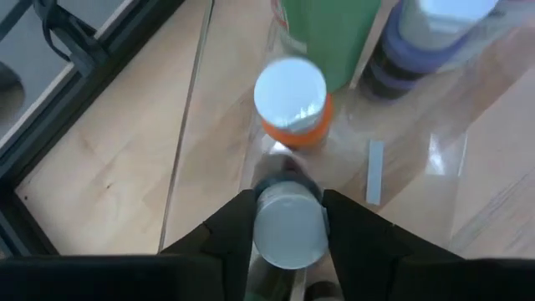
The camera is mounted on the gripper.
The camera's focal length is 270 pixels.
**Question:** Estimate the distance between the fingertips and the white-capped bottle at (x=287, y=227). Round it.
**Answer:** approx. 2 centimetres

